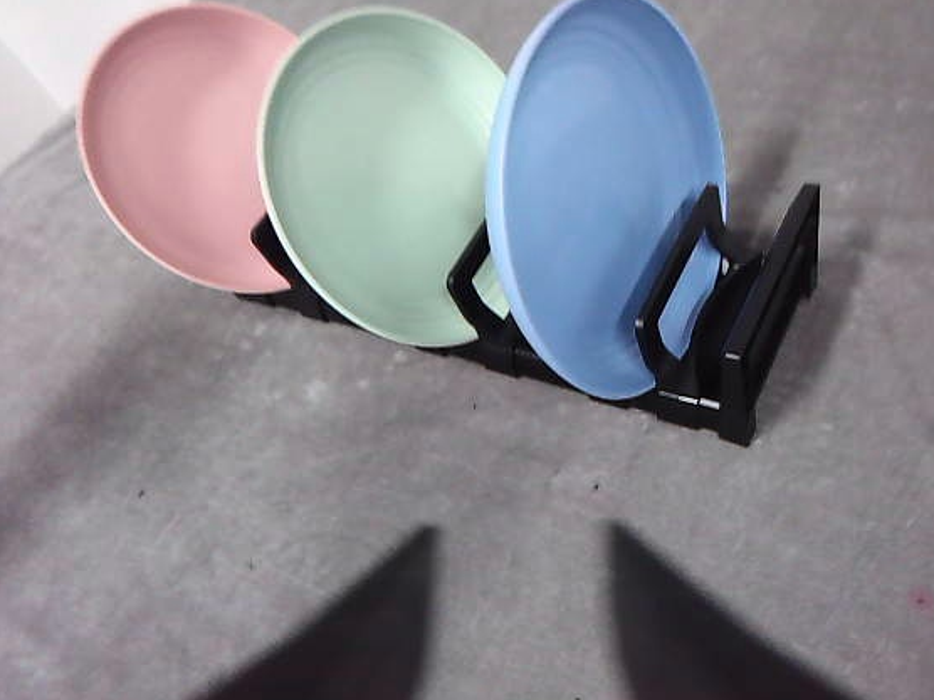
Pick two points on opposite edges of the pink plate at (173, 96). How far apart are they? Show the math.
Physical size ≈ 18.1 cm
Opposite edges: (181, 274), (189, 6)
Size in pixels = √((189 − 181)² + (274 − 6)²) = 268 px
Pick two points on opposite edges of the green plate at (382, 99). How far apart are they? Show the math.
Physical size ≈ 18.5 cm
Opposite edges: (356, 323), (392, 9)
Size in pixels = √((392 − 356)² + (323 − 9)²) = 316 px
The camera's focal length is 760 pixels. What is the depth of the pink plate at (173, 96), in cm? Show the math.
Depth = focal length × physical size ÷ size in pixels = 760 × 18.1 ÷ 268 = 51.3 cm
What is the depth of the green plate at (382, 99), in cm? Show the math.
Depth = focal length × physical size ÷ size in pixels = 760 × 18.5 ÷ 316 = 44.5 cm
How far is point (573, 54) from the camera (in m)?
0.36
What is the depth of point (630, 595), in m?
0.11
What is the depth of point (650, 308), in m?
0.38
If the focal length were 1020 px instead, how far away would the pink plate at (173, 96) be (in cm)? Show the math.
Depth = focal length × physical size ÷ size in pixels = 1020 × 18.1 ÷ 268 = 68.9 cm
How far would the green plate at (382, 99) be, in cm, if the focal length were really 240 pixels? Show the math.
Depth = focal length × physical size ÷ size in pixels = 240 × 18.5 ÷ 316 = 14.1 cm
